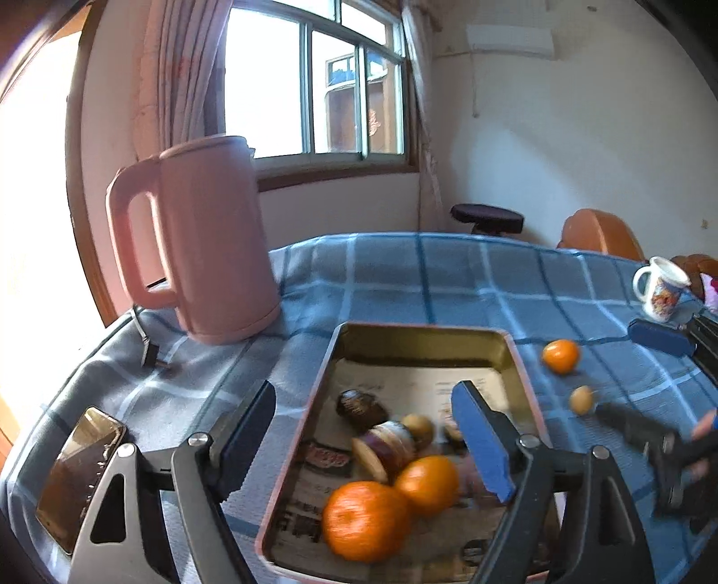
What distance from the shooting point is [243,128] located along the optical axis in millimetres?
947

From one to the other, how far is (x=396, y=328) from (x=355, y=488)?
5.61 inches

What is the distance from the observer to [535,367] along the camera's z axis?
23.5cm

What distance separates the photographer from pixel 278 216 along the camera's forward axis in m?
1.179

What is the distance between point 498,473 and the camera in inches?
2.61

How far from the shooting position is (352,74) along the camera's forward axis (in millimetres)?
1349

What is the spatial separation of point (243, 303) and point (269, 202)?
0.989m

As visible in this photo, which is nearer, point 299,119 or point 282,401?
point 282,401

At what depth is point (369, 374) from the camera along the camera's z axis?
0.797 feet

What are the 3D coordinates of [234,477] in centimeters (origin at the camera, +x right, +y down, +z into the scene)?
(-4.0, 5.3, 6.9)

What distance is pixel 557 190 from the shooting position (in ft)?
5.881

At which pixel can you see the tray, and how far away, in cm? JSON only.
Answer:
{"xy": [422, 332], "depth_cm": 23.3}

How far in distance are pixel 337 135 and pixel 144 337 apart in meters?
1.650

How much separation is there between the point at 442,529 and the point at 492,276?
34.5cm

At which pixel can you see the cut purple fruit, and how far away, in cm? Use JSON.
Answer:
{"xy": [386, 447], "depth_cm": 14.5}

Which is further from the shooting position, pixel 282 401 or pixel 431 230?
pixel 431 230

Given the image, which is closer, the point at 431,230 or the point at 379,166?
the point at 379,166

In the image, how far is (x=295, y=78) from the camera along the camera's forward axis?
3.415 ft

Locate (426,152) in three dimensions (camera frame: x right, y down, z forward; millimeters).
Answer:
(568, -1378, 2103)
